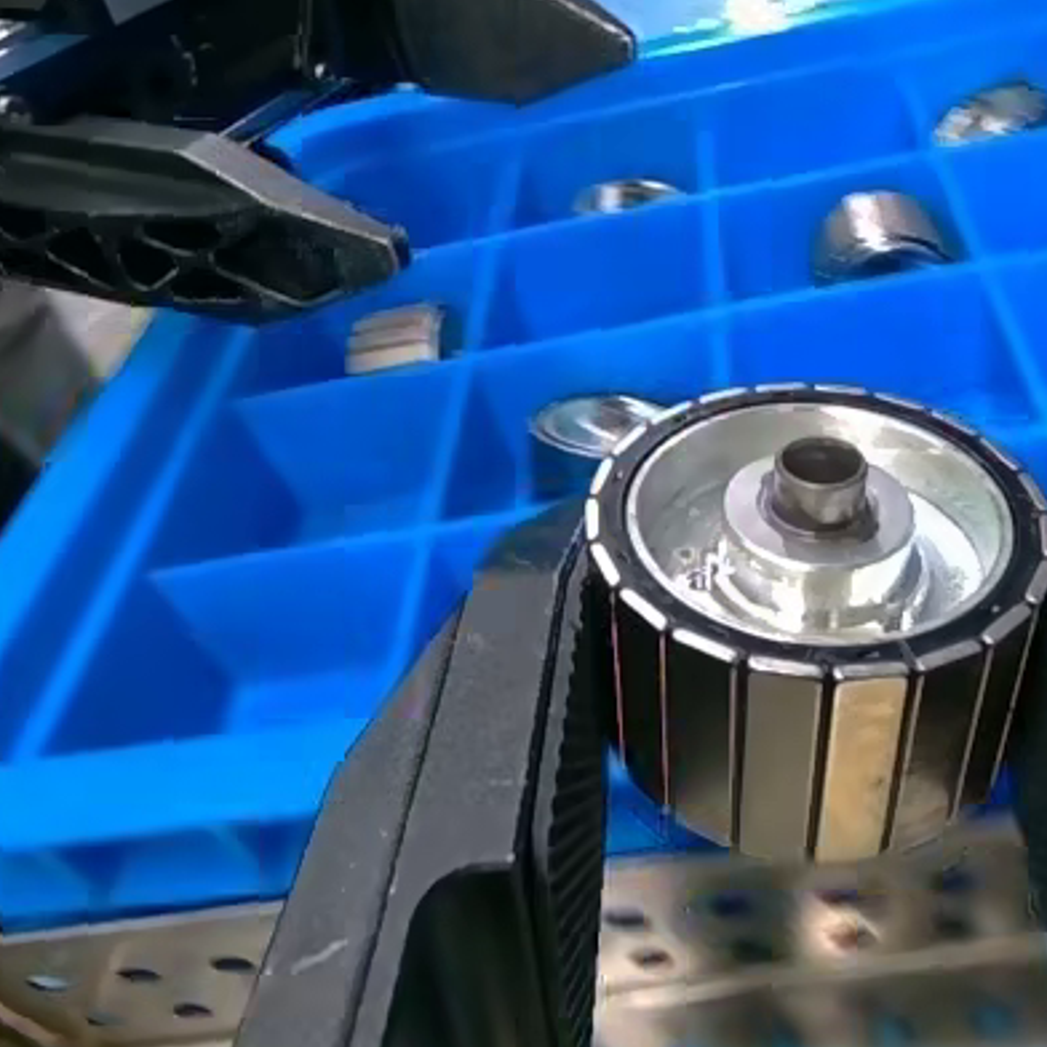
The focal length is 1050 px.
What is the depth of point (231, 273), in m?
0.14
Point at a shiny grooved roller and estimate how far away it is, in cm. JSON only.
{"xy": [826, 564], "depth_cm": 7.5}
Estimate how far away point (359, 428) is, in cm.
22.8
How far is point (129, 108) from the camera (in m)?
0.17
